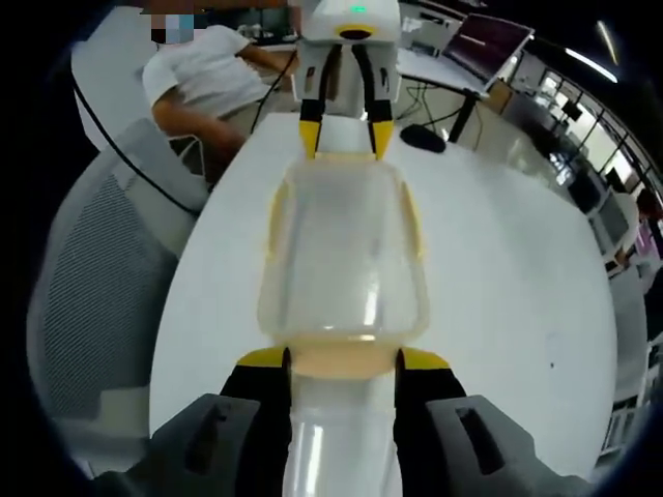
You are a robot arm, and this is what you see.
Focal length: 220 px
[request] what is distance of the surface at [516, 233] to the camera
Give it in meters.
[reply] 0.314
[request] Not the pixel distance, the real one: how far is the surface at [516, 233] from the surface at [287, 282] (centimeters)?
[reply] 40.4
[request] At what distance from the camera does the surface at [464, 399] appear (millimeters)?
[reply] 53
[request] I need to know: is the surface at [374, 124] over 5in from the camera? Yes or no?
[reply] Yes
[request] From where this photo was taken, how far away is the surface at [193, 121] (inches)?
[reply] 18.1
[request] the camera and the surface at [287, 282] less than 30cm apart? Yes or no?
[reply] Yes
